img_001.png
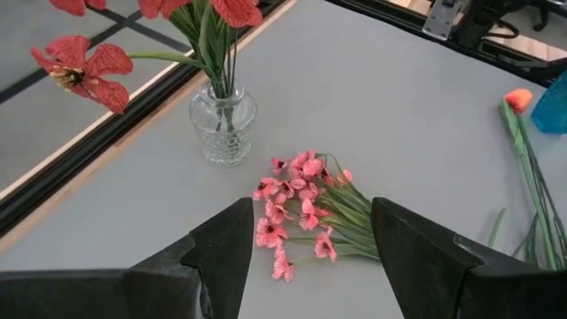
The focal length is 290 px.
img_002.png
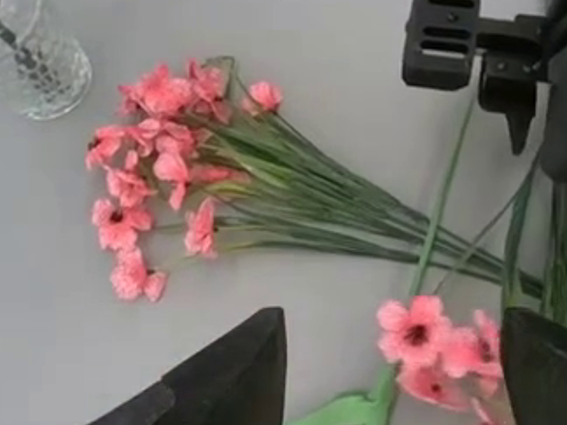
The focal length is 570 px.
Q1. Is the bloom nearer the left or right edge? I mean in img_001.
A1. Left

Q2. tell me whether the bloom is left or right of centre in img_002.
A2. Right

